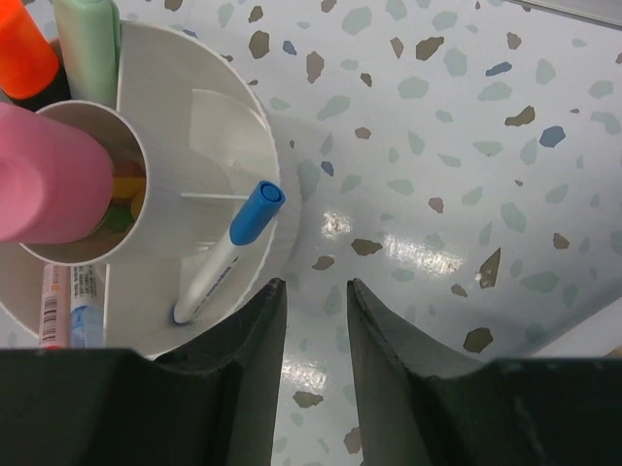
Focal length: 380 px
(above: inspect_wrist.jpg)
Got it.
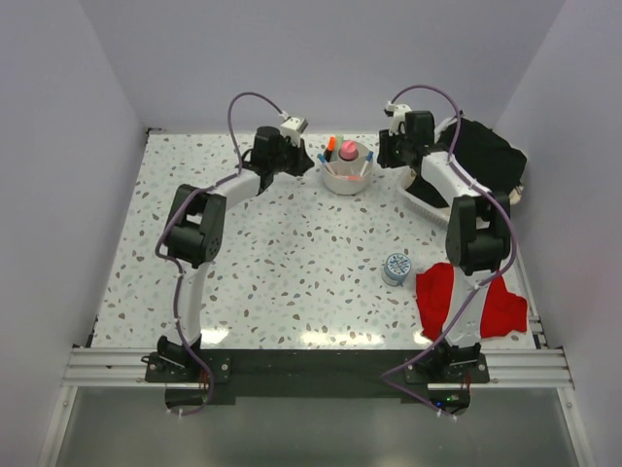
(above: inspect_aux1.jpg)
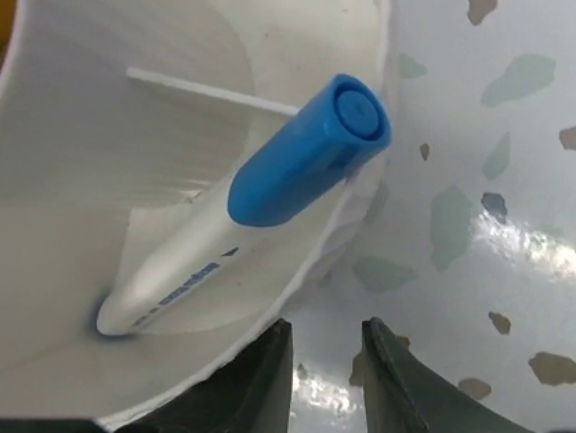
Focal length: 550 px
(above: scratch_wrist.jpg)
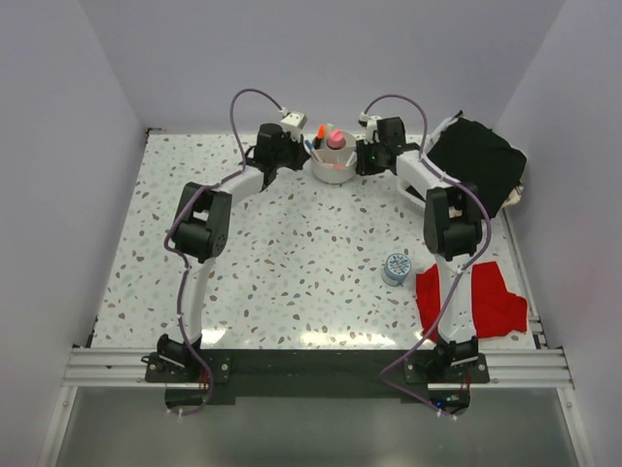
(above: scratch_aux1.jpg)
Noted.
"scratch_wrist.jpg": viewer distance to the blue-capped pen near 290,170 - 97 mm
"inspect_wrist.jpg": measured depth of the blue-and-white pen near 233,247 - 164 mm
